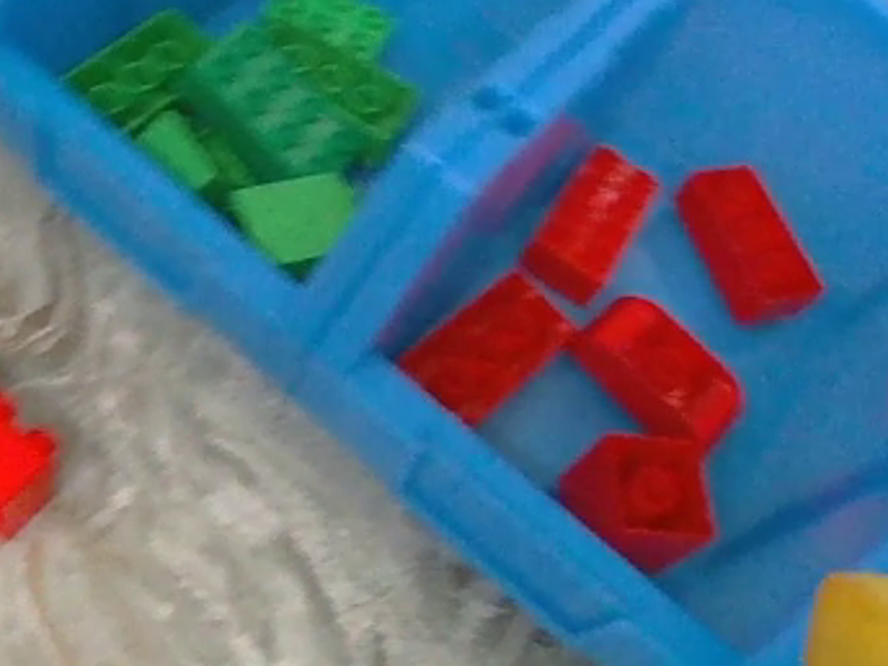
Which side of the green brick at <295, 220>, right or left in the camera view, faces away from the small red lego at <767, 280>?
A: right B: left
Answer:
B
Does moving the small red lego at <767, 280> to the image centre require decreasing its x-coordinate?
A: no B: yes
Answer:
B
